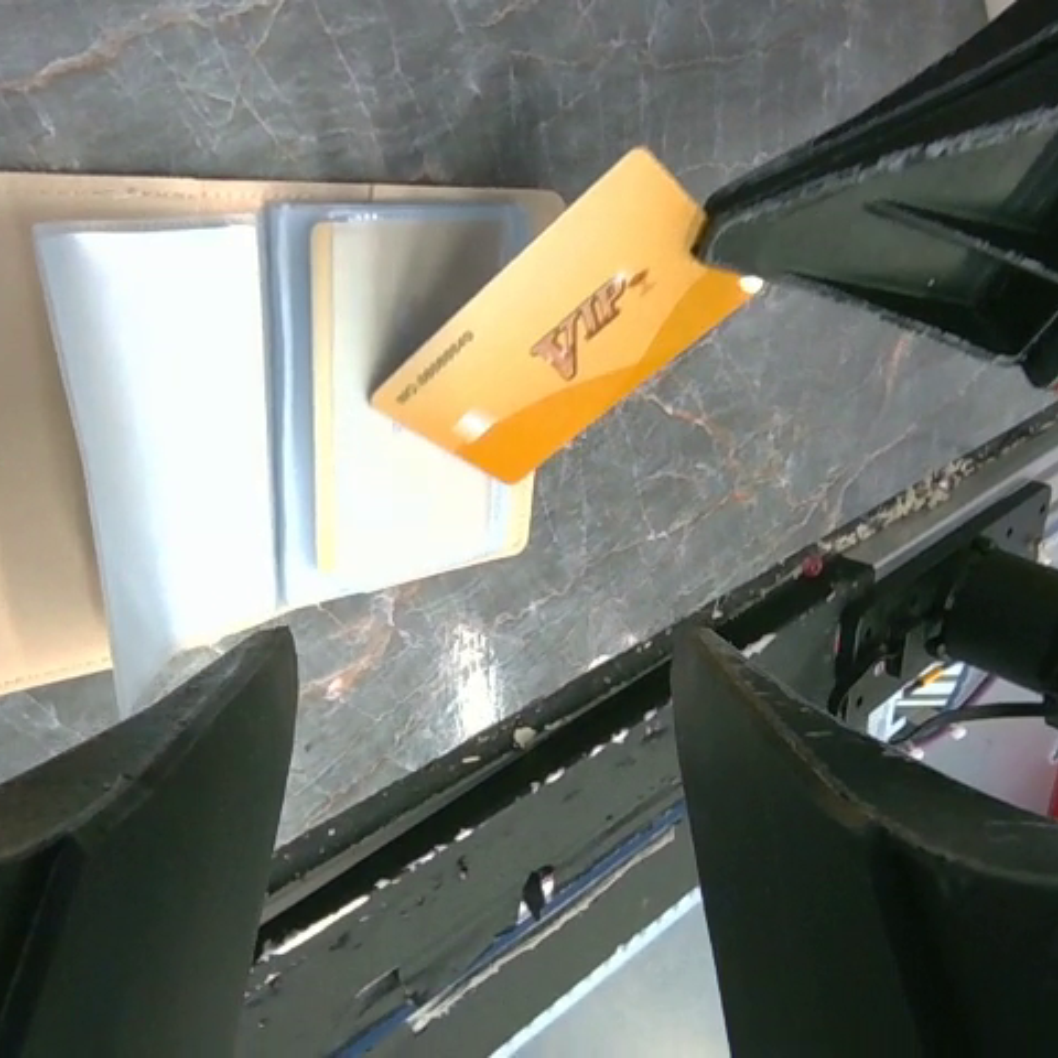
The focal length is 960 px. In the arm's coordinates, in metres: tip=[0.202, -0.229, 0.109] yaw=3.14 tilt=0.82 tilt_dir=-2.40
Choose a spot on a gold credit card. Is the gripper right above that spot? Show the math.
Gold credit card: at (607, 298)
Spot straight below the gripper: (231, 501)
Error right in the picture: about 0.078 m
Error up in the picture: about 0.043 m
Picture right, in the arm's axes = (cos(yaw), sin(yaw)) = (cos(3.14), sin(3.14)) = (-1.000, 0.002)
Picture up, in the arm's axes = (-sin(yaw), cos(yaw)) = (-0.002, -1.000)
Move = error right * picture right + error up * picture up = 0.078 * (-1.000, 0.002) + 0.043 * (-0.002, -1.000) = (-0.078, -0.043) m
Target = tip + move = (0.202, -0.229) + (-0.078, -0.043) = (0.124, -0.272) m
Length of the move = sqrt((-0.078)^2 + (-0.043)^2) = 0.089 m
Lined up (within 0.02 m)? 0.089 >= 0.02, so no
